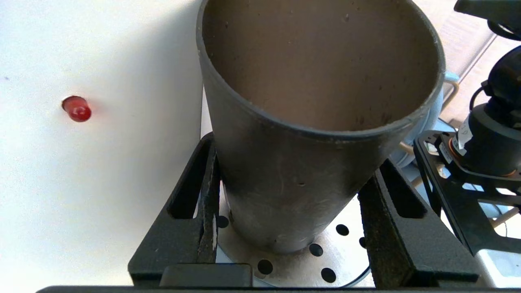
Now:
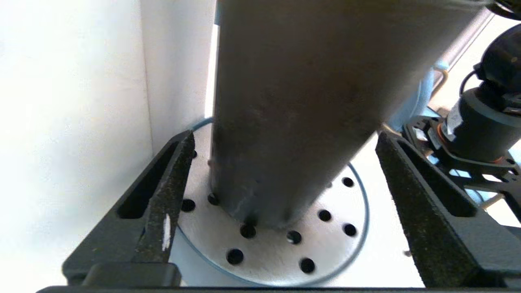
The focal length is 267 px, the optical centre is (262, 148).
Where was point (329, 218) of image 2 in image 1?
[346, 231]
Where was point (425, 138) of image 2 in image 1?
[436, 152]
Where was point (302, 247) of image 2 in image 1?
[323, 258]
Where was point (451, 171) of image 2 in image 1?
[464, 185]
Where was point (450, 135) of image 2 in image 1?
[461, 149]
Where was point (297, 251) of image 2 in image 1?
[319, 261]
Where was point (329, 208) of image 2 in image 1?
[347, 222]
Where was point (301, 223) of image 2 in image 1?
[321, 236]
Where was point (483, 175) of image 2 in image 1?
[497, 188]
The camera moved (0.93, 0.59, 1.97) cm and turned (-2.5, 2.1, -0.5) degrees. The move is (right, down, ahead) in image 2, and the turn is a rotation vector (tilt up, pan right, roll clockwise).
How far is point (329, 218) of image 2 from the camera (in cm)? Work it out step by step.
In image 1: (346, 231)
Lens distortion: small
With the camera's turn undone = (346, 231) rotated by (2.5, -2.1, 0.5) degrees = (334, 218)
Shift in x = 334 - 329 = 5 px, too small to triangulate
Estimated depth: about 15.1 cm
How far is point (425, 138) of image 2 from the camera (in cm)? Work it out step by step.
In image 1: (436, 152)
Lens distortion: small
With the camera's turn undone = (436, 152) rotated by (2.5, -2.1, 0.5) degrees = (422, 142)
Shift in y = 142 - 138 = 4 px, too small to triangulate
Estimated depth: about 39.4 cm
